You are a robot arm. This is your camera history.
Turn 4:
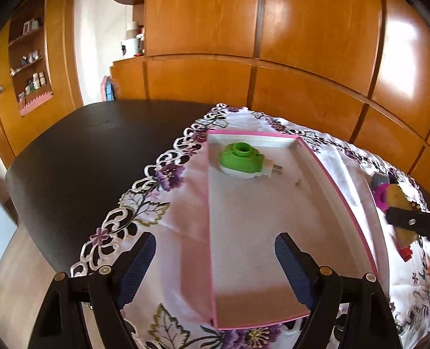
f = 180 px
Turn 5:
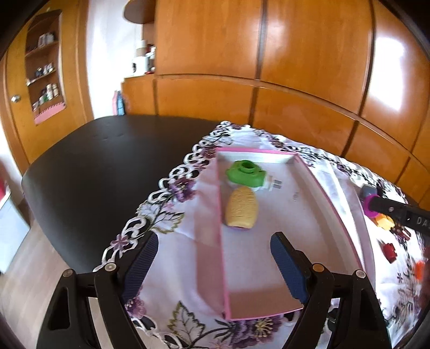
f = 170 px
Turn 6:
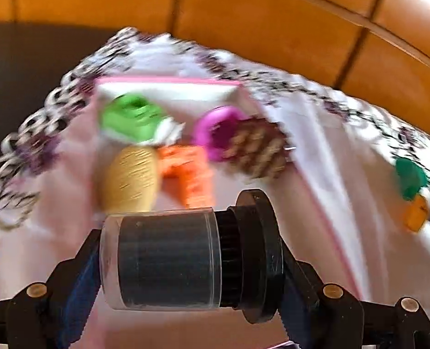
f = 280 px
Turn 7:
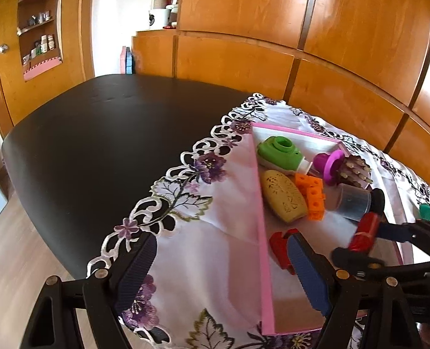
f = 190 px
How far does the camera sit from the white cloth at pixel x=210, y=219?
about 198 mm
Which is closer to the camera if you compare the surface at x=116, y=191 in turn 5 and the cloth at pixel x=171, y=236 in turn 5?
the cloth at pixel x=171, y=236 in turn 5
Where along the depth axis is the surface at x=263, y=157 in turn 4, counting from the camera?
about 243 mm
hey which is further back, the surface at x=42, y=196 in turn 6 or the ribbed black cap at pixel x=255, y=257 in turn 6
the surface at x=42, y=196 in turn 6
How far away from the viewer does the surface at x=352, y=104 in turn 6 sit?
about 494 mm
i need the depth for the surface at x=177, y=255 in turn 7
about 166 mm
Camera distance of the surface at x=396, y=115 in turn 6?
about 597 mm
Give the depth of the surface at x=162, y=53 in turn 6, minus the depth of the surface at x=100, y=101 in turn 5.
-777 mm
